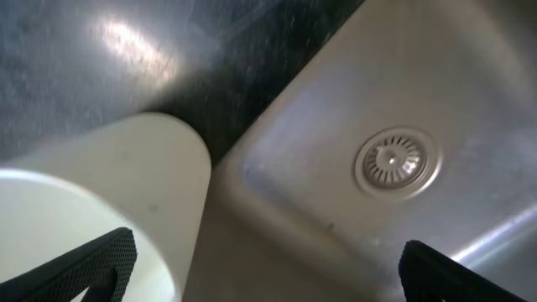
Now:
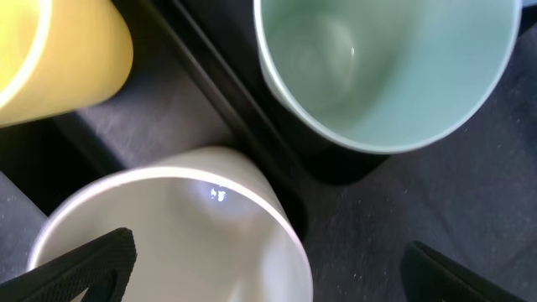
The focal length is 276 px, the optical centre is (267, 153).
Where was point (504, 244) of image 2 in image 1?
out of view
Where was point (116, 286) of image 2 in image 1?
on the gripper
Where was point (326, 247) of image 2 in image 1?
out of view
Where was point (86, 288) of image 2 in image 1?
on the gripper
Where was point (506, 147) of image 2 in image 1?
out of view
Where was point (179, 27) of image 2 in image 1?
out of view
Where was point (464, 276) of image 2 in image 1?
on the gripper
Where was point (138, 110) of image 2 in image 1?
out of view
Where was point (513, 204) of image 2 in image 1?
out of view
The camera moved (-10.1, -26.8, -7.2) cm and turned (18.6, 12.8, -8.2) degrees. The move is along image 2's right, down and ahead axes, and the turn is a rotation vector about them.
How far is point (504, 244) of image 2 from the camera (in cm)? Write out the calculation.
In image 1: out of view, so can't triangulate
Estimated depth: about 20.0 cm
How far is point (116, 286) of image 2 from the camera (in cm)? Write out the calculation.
In image 1: it moves with the camera, so can't triangulate
Estimated depth: about 8.7 cm
